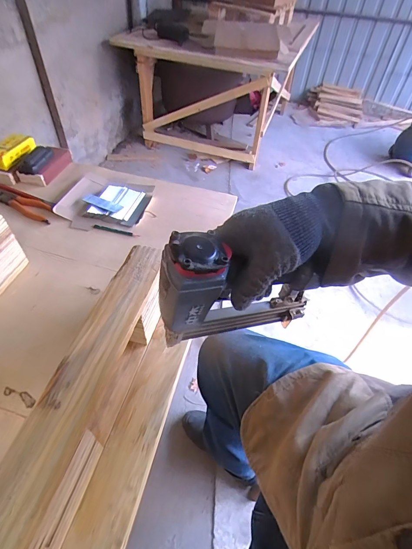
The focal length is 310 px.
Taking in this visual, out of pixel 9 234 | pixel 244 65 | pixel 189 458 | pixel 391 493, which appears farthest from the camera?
pixel 244 65

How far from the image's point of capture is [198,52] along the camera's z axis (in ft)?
4.430

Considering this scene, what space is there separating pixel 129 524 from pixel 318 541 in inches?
8.04

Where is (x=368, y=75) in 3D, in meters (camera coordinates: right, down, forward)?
(1.165, -1.426, 2.212)

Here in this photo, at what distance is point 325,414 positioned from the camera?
44.0 centimetres

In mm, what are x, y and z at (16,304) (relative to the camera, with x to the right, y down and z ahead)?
(-340, 53, 554)

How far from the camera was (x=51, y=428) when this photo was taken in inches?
12.33

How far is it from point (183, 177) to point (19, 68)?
34.80 inches

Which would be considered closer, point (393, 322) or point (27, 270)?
point (27, 270)

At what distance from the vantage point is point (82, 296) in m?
0.576

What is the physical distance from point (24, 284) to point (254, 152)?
1.493 metres

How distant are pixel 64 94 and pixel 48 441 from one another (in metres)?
1.543

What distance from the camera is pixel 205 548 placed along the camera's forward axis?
0.795m

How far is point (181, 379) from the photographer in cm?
107.2

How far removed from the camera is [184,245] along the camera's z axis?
287 mm

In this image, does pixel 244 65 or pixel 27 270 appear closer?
pixel 27 270

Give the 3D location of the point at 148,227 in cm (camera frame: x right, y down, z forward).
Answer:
(-13.0, -10.6, 69.5)

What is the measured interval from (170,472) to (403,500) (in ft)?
2.780

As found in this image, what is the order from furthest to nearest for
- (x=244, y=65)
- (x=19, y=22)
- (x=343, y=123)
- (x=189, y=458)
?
(x=343, y=123)
(x=244, y=65)
(x=19, y=22)
(x=189, y=458)

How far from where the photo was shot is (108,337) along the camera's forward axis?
15.15 inches

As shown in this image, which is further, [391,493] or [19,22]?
[19,22]

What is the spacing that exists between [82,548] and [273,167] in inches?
71.47

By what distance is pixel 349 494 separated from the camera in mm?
210
